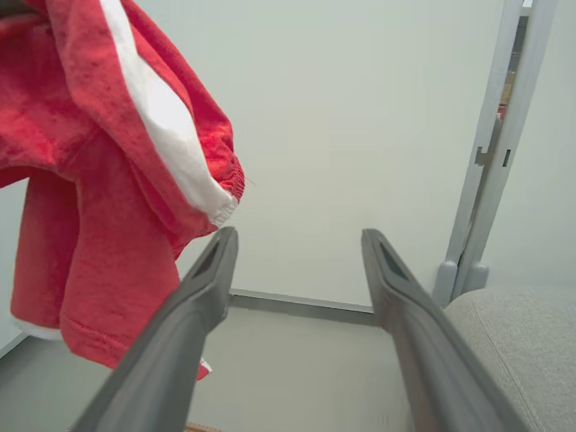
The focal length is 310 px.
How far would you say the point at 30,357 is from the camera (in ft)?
2.501

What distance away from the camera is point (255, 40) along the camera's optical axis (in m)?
0.646

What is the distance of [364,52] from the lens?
2.041ft

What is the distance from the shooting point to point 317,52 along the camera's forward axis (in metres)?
0.637

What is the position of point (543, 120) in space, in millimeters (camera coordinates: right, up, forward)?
(514, 192, 617)

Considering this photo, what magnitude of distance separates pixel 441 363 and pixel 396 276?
27 millimetres

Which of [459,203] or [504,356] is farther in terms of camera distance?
[459,203]

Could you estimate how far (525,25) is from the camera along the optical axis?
0.565 metres

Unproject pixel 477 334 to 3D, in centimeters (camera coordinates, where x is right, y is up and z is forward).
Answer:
(25.5, -15.9, 40.2)

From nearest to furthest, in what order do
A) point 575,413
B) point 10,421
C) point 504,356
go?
point 575,413
point 504,356
point 10,421

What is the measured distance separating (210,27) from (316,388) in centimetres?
81.3

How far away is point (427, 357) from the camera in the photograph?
6.3cm

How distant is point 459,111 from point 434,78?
86 millimetres

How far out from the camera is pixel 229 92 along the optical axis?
2.295ft

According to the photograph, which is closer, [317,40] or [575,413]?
[575,413]

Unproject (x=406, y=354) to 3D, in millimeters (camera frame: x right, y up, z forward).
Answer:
(28, -32, 70)

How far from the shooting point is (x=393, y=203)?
728mm

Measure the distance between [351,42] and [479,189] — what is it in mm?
419

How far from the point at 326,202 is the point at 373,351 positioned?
41.5cm

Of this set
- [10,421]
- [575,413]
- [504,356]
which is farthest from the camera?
[10,421]

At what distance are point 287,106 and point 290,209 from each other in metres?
0.238

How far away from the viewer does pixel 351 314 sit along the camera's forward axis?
3.042ft
